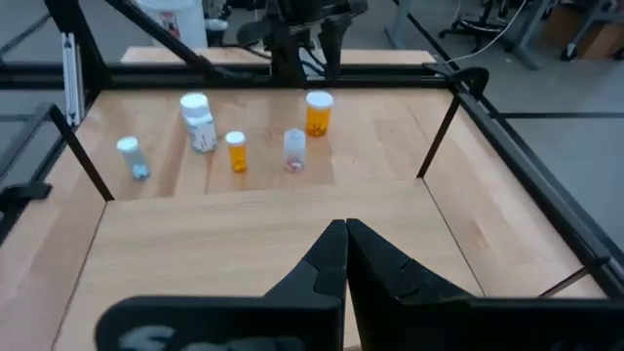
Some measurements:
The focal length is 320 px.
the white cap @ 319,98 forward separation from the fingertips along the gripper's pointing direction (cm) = 43.6
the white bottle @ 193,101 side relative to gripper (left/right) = left
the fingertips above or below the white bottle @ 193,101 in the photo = below
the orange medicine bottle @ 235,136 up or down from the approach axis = down
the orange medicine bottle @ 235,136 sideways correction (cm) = left by 12.2
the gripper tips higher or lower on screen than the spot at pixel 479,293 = higher
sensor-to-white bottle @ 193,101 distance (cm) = 46.0
